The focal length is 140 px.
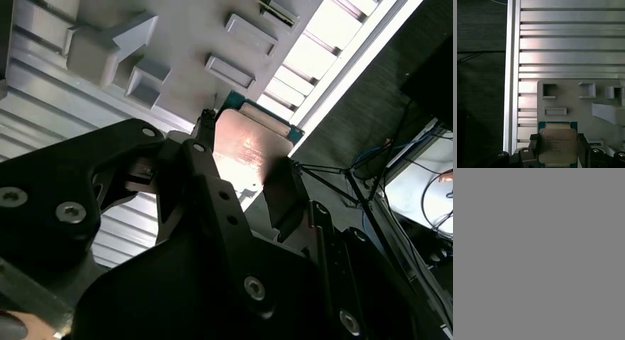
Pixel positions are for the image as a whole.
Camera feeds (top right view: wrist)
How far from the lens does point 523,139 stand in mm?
364

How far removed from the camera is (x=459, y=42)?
1.335 m

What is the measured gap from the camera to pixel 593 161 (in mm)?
94

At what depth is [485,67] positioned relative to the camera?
50.42 inches

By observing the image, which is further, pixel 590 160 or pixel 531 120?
pixel 531 120

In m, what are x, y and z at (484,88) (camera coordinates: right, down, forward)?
(-0.502, 0.039, 1.259)

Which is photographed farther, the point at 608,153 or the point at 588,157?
the point at 608,153

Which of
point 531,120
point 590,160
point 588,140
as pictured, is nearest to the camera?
point 590,160

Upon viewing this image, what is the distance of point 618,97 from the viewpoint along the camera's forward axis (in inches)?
12.83

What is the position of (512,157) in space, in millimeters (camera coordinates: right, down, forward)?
(-22, 57, 108)

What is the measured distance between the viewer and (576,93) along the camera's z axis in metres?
0.355

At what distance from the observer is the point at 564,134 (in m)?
0.152

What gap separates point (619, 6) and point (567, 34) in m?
0.170

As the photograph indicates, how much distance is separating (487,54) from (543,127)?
1.267 meters

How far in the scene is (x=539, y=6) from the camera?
0.392 m

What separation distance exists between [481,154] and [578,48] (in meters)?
1.241

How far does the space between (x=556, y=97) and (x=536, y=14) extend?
0.237 m
